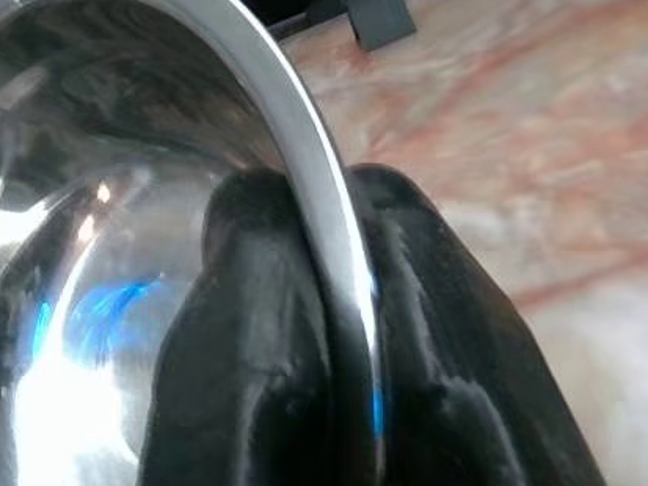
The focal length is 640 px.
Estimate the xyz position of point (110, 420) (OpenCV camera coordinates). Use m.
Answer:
(-0.048, 0.040, 0.141)

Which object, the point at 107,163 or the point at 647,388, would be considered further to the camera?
the point at 647,388

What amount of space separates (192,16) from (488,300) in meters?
0.05

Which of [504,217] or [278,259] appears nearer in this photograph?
[278,259]

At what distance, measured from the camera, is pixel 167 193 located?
0.14 metres

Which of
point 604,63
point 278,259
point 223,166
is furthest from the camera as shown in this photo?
point 604,63

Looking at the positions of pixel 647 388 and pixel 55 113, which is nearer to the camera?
pixel 55 113

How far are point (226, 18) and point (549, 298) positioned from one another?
25.0cm

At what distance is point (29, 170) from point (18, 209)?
11 millimetres

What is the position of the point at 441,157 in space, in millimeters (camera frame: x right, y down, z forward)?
(82, -60, 446)

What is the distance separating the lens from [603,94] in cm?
42.4

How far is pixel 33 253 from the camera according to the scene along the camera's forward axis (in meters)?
0.15

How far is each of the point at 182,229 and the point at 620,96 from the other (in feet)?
1.20

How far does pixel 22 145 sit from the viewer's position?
0.14 metres

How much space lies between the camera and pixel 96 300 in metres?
0.15

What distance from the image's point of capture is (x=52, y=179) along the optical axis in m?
0.14

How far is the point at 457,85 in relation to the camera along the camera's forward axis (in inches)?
21.05

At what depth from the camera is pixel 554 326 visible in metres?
0.28

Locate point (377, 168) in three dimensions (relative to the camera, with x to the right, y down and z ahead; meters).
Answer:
(0.007, -0.010, 0.083)

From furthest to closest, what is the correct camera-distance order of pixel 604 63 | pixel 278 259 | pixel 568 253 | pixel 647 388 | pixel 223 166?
pixel 604 63 → pixel 568 253 → pixel 647 388 → pixel 223 166 → pixel 278 259

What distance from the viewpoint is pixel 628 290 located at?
0.918 ft

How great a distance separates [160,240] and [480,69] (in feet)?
1.51

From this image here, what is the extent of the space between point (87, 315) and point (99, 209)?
0.03 metres
